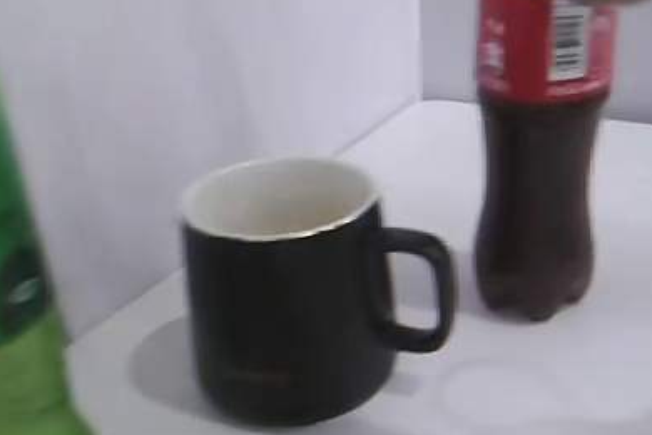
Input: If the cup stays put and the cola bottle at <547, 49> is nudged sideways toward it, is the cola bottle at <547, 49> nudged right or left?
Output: left
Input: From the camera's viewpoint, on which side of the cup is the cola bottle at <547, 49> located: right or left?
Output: right
